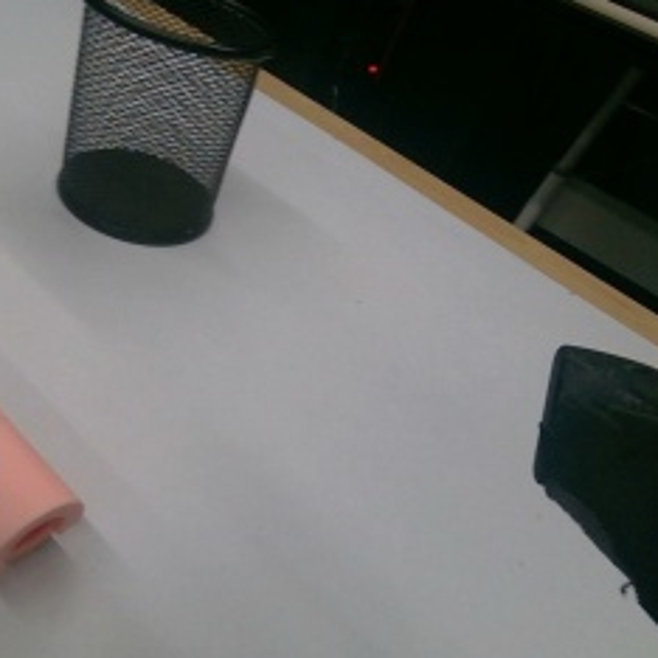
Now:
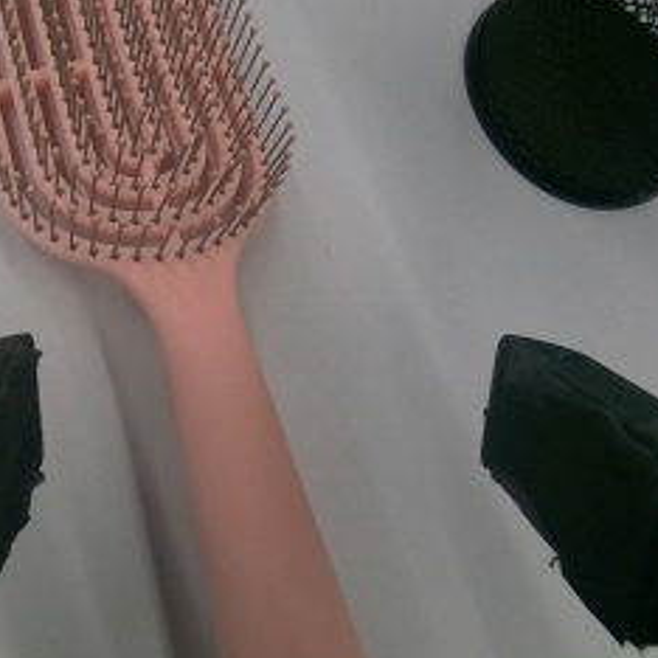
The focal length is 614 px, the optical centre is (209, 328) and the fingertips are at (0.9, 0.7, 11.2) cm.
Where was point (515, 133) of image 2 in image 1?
[100, 216]
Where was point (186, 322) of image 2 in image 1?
out of view
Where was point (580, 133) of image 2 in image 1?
[140, 208]
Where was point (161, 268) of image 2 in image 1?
out of view
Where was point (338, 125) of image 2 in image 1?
out of view
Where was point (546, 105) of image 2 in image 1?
[114, 200]
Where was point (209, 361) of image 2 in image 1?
out of view
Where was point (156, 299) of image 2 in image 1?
out of view
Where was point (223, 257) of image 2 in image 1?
out of view
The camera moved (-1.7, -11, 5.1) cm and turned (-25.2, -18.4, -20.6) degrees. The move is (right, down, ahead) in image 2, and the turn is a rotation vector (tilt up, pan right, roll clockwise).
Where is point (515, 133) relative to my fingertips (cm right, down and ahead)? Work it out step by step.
Same point in image 1: (100, 216)
Lens distortion: small
Without the rotation = (100, 216) rotated by (25.2, 18.4, 20.6) degrees = (410, -110)
Shift in y = -110 - 133 = -243 px
Pixels from centre = -110 - 328 = -438 px
Depth = (focal length · move down - pixels from centre · move ahead) / shift = (614 · (-11) - (-438) · 5.1) / (-243) = (-6754 - (-2233.8)) / (-243) = -4520.2 / (-243) = 18.6 cm
Right of the camera ≈ 9.4 cm
Down from the camera ≈ -6.0 cm
From the fingertips = (right, down, depth) - fingertips = (9.4, -6.0, 18.6) - (0.9, 0.7, 11.2) = (8.5, -6.7, 7.4) cm
Between the fingers? no
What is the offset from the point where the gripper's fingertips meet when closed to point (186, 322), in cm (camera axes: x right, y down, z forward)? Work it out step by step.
Same point in image 1: out of view, so can't triangulate
Depth by eye ≈ 13.1 cm
Right of the camera = (x - centre x) · depth / focal length = (186 - 209) · 13.1 / 614 = -0.5 cm
Down from the camera = (y - centre y) · depth / focal length = (322 - 328) · 13.1 / 614 = -0.1 cm
From the fingertips = (right, down, depth) - fingertips = (-0.5, -0.1, 13.1) - (0.9, 0.7, 11.2) = (-1.4, -0.8, 1.9) cm
Between the fingers? no
